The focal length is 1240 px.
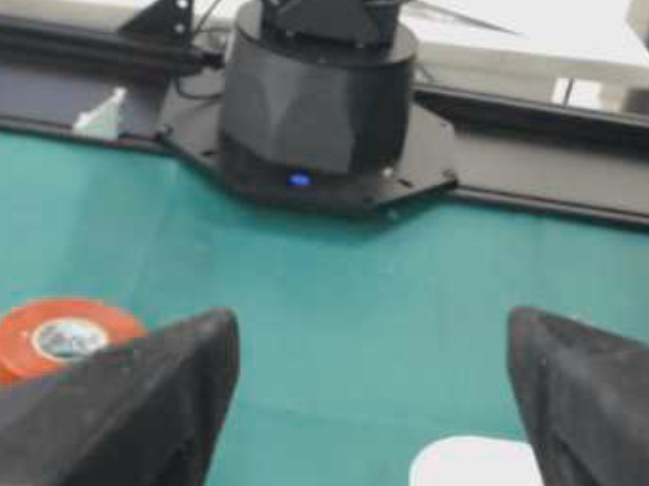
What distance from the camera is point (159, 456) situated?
12.3 centimetres

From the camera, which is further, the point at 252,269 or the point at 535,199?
the point at 535,199

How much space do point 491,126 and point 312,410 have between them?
0.404 m

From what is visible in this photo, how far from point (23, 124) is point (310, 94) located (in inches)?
7.75

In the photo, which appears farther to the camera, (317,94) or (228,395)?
(317,94)

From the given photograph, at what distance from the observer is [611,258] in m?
0.798

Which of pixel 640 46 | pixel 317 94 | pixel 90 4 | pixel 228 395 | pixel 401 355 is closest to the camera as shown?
pixel 228 395

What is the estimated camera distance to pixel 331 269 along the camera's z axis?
2.397 ft

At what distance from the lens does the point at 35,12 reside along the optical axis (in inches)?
42.89

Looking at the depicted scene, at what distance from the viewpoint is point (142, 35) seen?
0.967m

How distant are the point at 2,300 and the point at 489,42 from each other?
0.712 metres

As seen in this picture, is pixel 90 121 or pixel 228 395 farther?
pixel 90 121

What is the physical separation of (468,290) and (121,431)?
632 mm

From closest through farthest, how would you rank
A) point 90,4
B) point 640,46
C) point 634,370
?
point 634,370 < point 90,4 < point 640,46

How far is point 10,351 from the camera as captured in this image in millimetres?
579

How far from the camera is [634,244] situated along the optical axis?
819 mm

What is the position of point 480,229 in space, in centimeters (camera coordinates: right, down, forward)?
(10.1, -0.9, 80.4)

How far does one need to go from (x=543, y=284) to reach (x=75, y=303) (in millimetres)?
289

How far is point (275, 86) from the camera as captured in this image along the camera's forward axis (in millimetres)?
762

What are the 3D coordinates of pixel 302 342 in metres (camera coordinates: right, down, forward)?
(-0.012, 0.053, 0.660)

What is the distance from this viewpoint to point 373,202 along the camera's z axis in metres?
0.775

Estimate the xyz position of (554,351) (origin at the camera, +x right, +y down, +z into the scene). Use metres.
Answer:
(0.025, 0.012, 0.132)

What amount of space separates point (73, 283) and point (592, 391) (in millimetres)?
582
